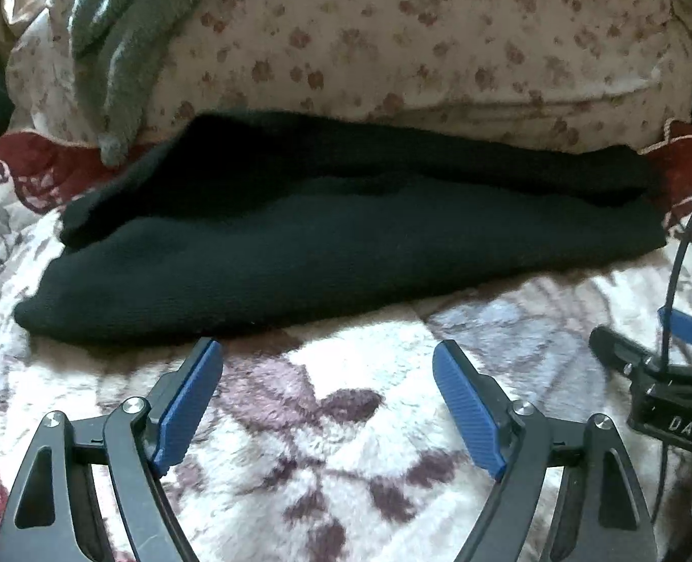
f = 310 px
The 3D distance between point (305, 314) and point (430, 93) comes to 29.8 cm.
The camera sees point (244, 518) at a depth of 9.8 cm.
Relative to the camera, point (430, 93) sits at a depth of 30.4 cm.
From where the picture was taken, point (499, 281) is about 18.7 cm away.
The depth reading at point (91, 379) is 12.4 cm.
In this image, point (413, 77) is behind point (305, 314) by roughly 14.0 cm.
